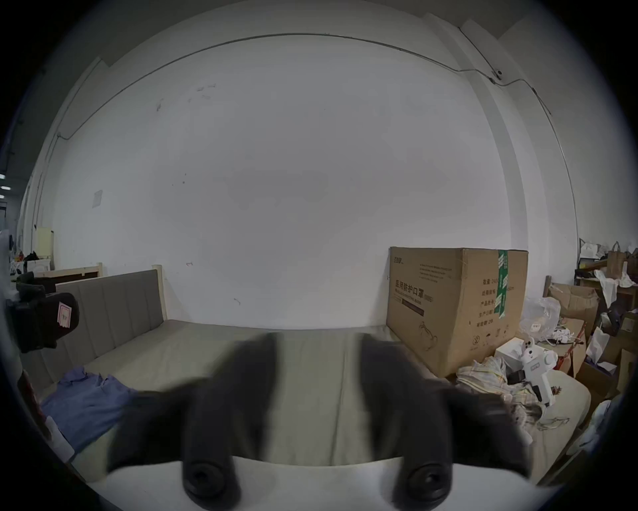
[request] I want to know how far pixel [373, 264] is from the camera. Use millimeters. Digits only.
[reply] 1088
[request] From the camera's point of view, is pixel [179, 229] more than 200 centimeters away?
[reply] No
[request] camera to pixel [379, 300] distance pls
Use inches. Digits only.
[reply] 43.3
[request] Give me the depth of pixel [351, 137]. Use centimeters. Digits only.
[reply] 104.7
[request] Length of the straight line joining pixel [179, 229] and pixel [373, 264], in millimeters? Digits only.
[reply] 1255
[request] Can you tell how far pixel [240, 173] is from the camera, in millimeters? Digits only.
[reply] 1020
